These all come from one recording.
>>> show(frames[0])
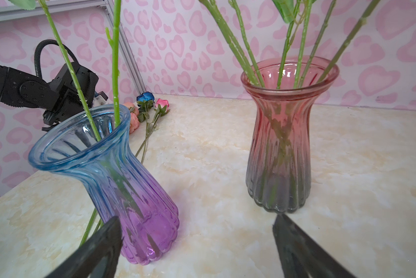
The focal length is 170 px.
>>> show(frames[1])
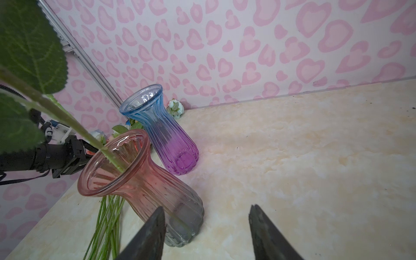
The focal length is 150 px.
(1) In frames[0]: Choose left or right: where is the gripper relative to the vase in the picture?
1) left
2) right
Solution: 2
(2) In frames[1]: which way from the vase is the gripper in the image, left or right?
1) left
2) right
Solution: 2
